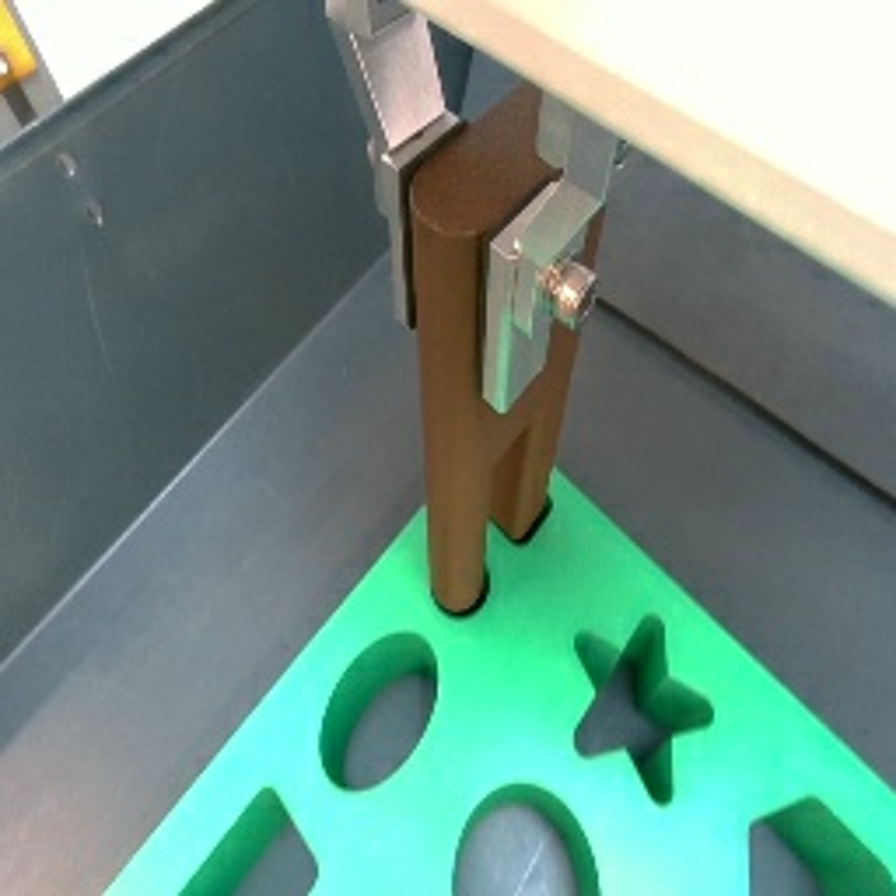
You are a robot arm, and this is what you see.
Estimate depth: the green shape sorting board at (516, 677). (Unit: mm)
Roughly 226 mm from the viewpoint.
